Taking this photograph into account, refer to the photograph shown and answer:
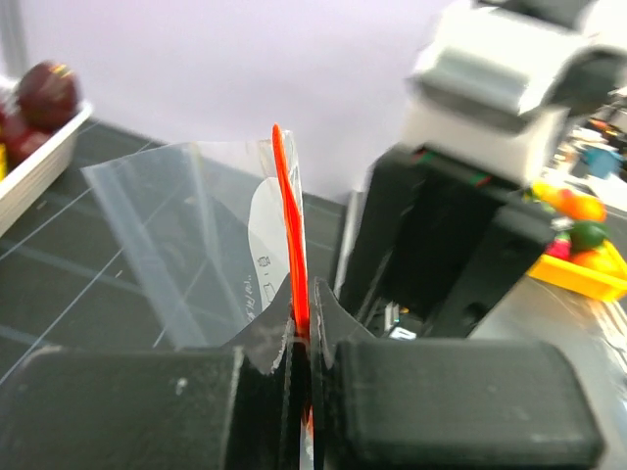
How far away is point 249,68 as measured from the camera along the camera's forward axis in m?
0.692

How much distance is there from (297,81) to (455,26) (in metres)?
0.622

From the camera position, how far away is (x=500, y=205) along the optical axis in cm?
15.1

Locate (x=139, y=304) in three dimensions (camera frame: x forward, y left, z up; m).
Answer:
(0.464, 0.212, -0.081)

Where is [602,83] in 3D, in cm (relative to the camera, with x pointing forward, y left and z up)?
(11.0, -8.4, 4.4)

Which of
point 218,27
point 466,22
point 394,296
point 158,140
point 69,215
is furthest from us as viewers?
point 158,140

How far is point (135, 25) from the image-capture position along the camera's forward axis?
67.9 centimetres

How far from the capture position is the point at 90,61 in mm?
729

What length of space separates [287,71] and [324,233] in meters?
0.297

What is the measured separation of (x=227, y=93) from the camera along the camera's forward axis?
72.4 centimetres

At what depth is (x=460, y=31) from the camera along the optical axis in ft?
0.378

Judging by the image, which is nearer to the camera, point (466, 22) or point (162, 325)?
point (466, 22)

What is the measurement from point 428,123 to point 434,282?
78mm

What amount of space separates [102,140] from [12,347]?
17.06 inches

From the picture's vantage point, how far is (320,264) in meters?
0.614

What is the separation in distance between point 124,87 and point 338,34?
428 millimetres

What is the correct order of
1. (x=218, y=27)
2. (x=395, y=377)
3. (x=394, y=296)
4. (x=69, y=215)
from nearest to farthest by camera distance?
(x=395, y=377)
(x=394, y=296)
(x=69, y=215)
(x=218, y=27)

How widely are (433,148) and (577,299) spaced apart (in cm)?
76.6

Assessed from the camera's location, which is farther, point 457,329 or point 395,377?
point 457,329

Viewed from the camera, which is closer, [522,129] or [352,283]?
[522,129]

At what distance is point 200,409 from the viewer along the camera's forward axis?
0.030m

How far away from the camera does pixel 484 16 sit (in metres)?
0.113

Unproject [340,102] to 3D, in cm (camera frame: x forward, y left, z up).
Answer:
(70.4, -4.8, 24.7)
